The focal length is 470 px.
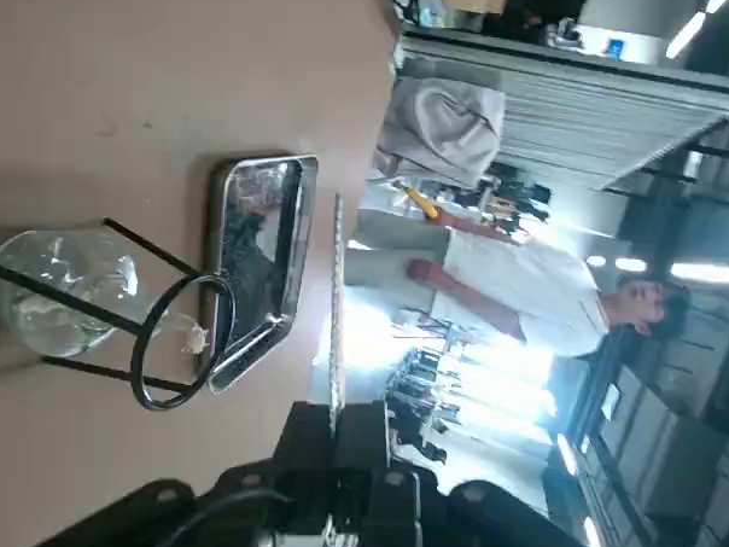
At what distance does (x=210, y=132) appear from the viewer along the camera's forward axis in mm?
420

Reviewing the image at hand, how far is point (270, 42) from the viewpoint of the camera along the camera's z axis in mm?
467

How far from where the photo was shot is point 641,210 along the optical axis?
5.789 m

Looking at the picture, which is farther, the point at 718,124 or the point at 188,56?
the point at 718,124

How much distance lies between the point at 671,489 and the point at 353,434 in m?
5.460

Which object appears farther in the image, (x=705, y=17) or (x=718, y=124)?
(x=718, y=124)

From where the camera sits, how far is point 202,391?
1.756 feet

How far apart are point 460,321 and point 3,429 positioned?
146.8 centimetres

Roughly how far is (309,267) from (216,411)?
0.848 ft

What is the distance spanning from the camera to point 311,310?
80.0 cm

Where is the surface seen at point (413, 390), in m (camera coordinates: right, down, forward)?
(0.693, 1.662, 6.601)

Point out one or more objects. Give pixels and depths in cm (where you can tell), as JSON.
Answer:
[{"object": "person", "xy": [522, 286], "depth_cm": 160.5}, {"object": "mat", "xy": [336, 301]}]

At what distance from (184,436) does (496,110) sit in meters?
1.571

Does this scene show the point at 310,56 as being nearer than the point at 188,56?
No

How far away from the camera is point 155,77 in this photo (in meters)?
0.343

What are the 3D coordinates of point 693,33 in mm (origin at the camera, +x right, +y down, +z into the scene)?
(3187, -2330, 4491)

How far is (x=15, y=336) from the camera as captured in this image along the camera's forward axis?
29.7cm

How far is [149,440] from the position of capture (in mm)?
464
